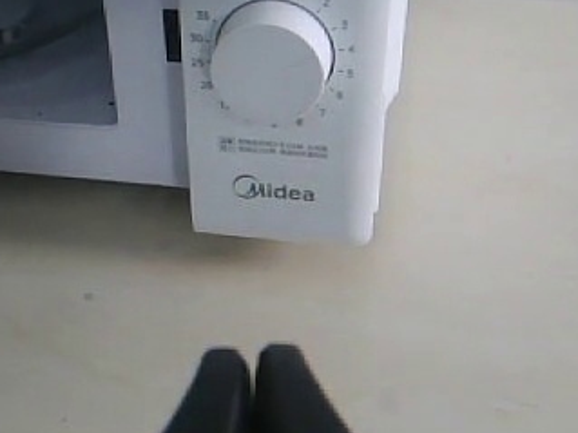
Okay, the spot at pixel 339,408 versus the spot at pixel 419,113: which one's closer to the camera? the spot at pixel 339,408
Give me the depth of the spot at pixel 319,305. Measure in inches. A rough figure will do. ~15 inches
What's the camera's distance to the spot at pixel 173,158 in inches? A rough figure will do. ~16 inches
